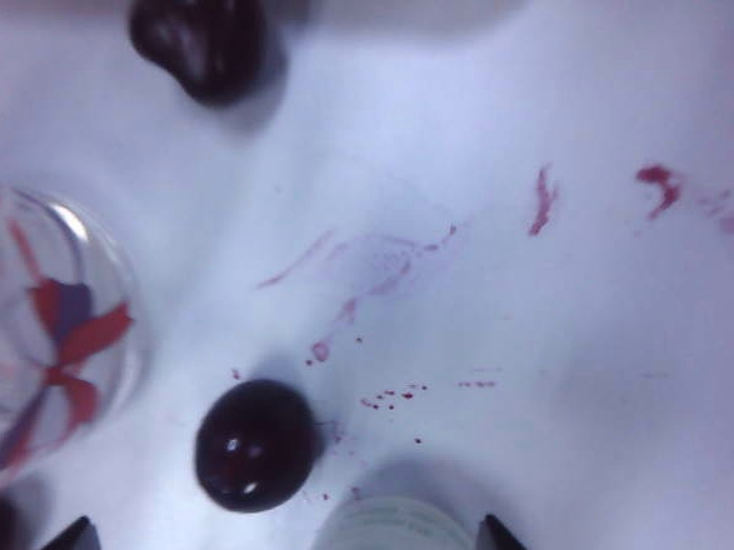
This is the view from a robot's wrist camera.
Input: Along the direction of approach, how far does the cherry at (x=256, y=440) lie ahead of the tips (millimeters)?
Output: About 27 millimeters
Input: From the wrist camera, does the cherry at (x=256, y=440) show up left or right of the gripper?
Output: Left
